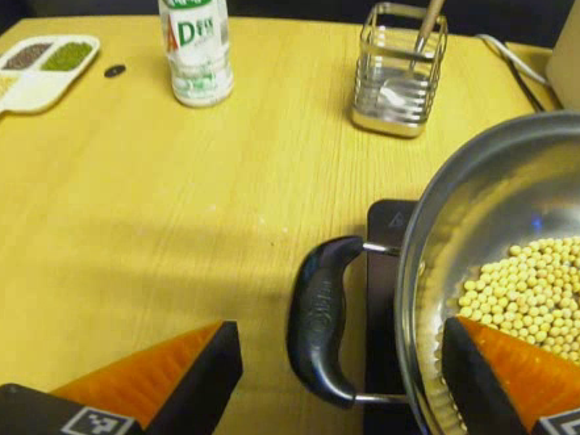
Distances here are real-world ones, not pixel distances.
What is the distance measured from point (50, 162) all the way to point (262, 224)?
0.747 ft

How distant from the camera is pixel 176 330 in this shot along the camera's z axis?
271 mm

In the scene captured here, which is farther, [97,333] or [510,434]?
[97,333]

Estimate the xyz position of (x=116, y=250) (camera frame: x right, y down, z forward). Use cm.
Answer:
(-13.5, 3.4, 30.9)

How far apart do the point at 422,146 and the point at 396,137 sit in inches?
1.07

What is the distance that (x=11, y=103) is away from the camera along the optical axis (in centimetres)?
39.5

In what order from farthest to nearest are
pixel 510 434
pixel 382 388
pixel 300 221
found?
pixel 300 221, pixel 382 388, pixel 510 434

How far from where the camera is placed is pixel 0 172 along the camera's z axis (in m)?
0.355

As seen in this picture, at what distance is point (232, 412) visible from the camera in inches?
9.28

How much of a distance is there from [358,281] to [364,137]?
17.3 centimetres

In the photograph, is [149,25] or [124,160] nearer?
[124,160]

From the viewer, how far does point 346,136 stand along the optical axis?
1.261ft

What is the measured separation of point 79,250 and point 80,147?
0.438 feet

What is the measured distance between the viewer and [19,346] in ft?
0.816

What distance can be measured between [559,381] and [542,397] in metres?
0.011

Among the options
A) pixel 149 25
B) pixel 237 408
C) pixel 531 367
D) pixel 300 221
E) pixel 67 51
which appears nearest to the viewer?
pixel 531 367

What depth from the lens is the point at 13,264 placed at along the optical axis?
0.295 m

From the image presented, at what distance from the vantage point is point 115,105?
1.378 ft

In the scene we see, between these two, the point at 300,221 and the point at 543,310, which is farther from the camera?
the point at 300,221

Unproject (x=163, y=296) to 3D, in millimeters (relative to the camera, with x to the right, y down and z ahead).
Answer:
(-89, 66, 286)

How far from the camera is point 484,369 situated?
0.369 ft

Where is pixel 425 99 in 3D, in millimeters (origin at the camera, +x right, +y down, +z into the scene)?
(121, -118, 348)

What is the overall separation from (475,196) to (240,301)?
172 mm
